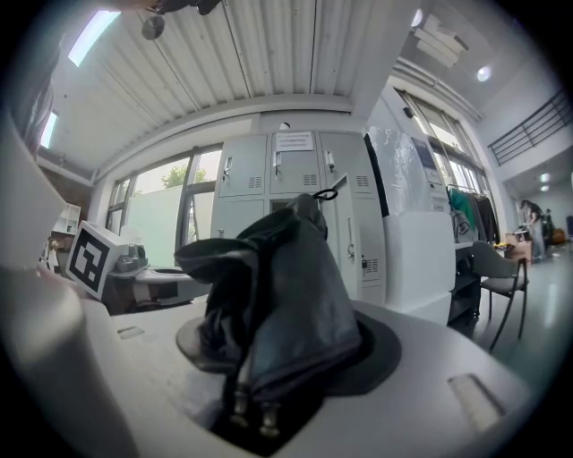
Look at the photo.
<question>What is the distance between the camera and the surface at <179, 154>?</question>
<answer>64.2in</answer>
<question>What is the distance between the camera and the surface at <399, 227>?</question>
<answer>21.8in</answer>
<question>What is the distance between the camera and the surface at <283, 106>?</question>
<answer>50.0in</answer>
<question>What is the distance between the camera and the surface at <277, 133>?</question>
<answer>29.0in</answer>
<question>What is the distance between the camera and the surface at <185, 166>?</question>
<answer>62.6in</answer>
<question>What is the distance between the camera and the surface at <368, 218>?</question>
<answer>24.8in</answer>
